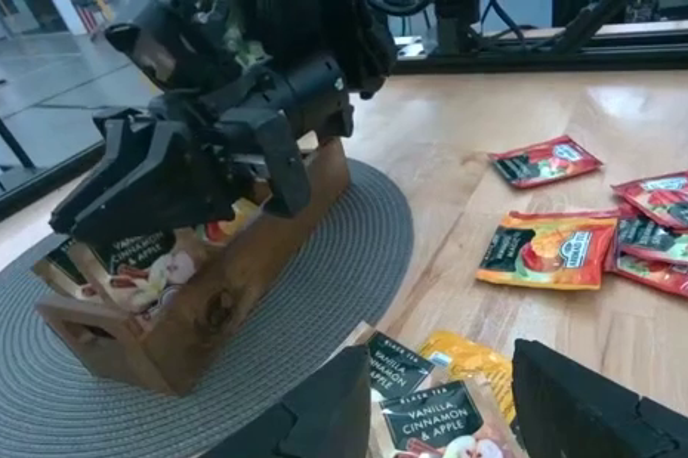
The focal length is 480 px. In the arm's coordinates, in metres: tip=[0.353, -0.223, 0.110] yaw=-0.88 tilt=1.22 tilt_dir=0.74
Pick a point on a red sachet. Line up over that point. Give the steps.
Red sachet: pixel (552, 161)
Spot straight below the gripper: below the picture
Error right in the picture ~ 0.107 m
Error up in the picture ~ 0.291 m
Picture right, in the arm's axes = (cos(yaw), sin(yaw)) = (cos(-0.88), sin(-0.88)) = (0.637, -0.771)
Picture up, in the arm's axes = (-sin(yaw), cos(yaw)) = (0.771, 0.637)
Move = error right * picture right + error up * picture up = 0.107 * (0.637, -0.771) + 0.291 * (0.771, 0.637) = (0.293, 0.103) m
New position = tip + move = (0.353, -0.223) + (0.293, 0.103) = (0.646, -0.120) m
Distance to move = sqrt(0.293**2 + 0.103**2) = 0.311 m
Lined up already (within 0.02 m)? 0.311 >= 0.02, so no
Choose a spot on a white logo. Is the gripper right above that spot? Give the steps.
White logo: pixel (574, 248)
Spot straight below the gripper: below the picture
Error right in the picture ~ 0.088 m
Error up in the picture ~ 0.162 m
Picture right, in the arm's axes = (cos(yaw), sin(yaw)) = (cos(-0.88), sin(-0.88)) = (0.637, -0.771)
Picture up, in the arm's axes = (-sin(yaw), cos(yaw)) = (0.771, 0.637)
Move = error right * picture right + error up * picture up = 0.088 * (0.637, -0.771) + 0.162 * (0.771, 0.637) = (0.181, 0.035) m
New position = tip + move = (0.353, -0.223) + (0.181, 0.035) = (0.534, -0.188) m
Distance to move = sqrt(0.181**2 + 0.035**2) = 0.184 m
Lined up (within 0.02 m)? 0.184 >= 0.02, so no
